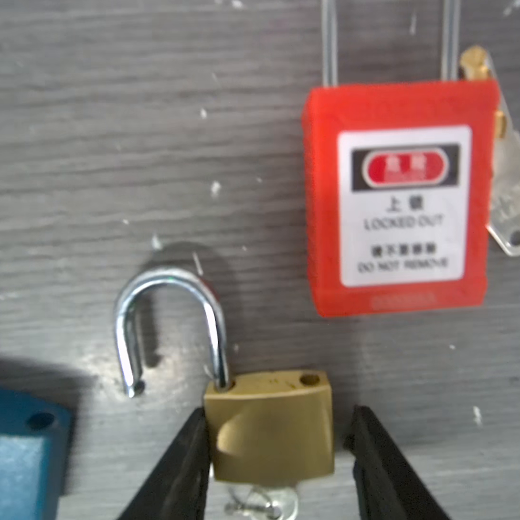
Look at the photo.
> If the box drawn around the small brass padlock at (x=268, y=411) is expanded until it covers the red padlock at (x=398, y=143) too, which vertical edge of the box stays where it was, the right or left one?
left
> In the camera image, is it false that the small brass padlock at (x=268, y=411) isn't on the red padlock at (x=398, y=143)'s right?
no
